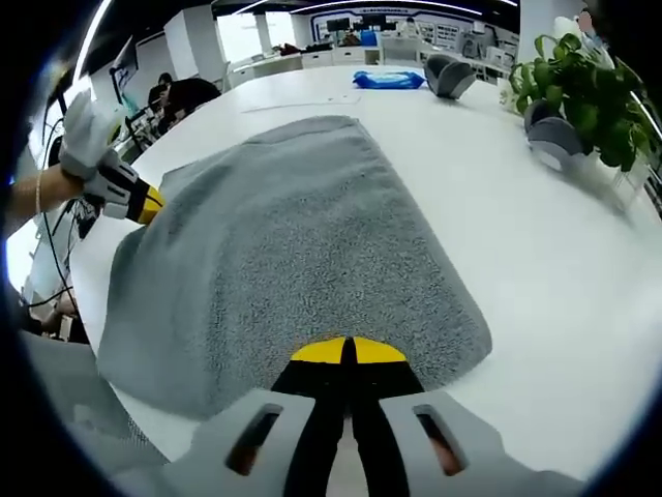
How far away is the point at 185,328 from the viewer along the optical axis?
0.12 meters

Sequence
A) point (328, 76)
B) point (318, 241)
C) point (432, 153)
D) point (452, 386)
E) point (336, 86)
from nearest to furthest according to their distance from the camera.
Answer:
point (452, 386) < point (318, 241) < point (432, 153) < point (336, 86) < point (328, 76)

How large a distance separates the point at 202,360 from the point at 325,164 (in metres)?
0.21

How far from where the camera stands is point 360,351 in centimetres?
8.8

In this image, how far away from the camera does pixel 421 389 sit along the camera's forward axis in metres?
0.06

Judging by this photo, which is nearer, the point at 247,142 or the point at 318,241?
the point at 318,241

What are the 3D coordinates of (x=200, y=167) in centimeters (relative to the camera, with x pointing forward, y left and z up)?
(26.7, 21.6, 11.3)

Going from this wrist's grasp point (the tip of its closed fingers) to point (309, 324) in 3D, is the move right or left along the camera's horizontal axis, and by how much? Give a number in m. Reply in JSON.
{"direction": "left", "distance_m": 0.031}

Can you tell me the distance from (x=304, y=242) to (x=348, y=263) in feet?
0.12

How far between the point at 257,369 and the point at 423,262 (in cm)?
12.6

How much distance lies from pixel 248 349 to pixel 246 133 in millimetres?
361

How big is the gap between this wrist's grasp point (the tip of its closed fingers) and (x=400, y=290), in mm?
36

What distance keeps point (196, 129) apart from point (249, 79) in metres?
2.85

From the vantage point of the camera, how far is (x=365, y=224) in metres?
0.17

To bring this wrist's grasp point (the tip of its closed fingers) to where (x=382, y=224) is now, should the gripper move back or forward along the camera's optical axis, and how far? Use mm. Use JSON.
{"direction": "forward", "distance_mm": 37}

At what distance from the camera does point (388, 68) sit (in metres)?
0.64

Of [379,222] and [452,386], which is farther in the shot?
[379,222]

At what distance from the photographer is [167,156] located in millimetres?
366

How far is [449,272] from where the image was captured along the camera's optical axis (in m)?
0.13

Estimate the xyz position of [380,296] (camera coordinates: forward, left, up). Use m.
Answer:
(0.129, -0.023, -0.033)

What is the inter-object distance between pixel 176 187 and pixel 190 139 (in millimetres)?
261

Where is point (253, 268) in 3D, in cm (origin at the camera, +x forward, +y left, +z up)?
(14.9, 6.4, -1.9)

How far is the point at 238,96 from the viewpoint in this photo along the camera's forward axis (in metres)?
0.60

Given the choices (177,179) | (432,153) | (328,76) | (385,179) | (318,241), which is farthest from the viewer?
(328,76)

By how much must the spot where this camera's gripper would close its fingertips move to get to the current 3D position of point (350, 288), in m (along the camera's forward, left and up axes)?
(0.006, 0.007, 0.027)

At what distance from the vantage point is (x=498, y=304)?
122 mm
